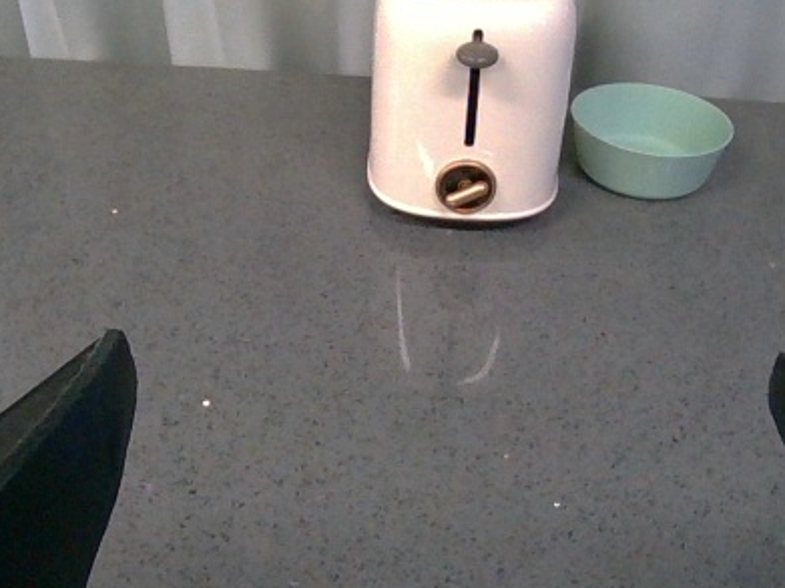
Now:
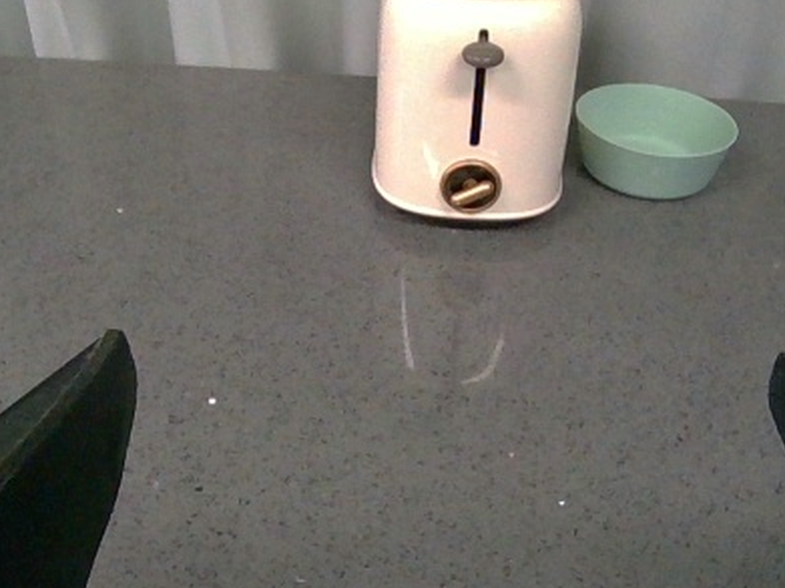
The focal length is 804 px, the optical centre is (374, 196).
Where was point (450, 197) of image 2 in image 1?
[445, 198]
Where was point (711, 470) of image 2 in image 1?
[706, 471]
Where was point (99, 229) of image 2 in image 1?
[93, 231]
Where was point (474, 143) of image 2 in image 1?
[469, 143]
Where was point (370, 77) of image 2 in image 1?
[365, 77]
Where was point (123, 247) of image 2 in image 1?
[117, 249]
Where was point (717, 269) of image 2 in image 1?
[713, 269]
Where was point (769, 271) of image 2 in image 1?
[765, 271]
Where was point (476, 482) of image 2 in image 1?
[471, 484]
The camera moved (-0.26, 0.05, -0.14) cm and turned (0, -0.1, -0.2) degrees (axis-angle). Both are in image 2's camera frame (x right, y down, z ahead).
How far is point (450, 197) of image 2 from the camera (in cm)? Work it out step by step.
Same point in image 1: (445, 198)
Lens distortion: small
With the camera's turn undone = (445, 198) rotated by (0, 0.1, 0.2) degrees = (446, 198)
Disparity in x = 446 - 450 = -4 px, too small to triangulate
Estimated depth ≈ 52.7 cm
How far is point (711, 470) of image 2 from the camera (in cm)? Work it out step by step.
Same point in image 1: (706, 471)
Lens distortion: small
With the camera's turn undone = (706, 471) rotated by (0, 0.1, 0.2) degrees = (707, 472)
Disparity in x = 707 - 711 = -4 px, too small to triangulate
Estimated depth ≈ 38.7 cm
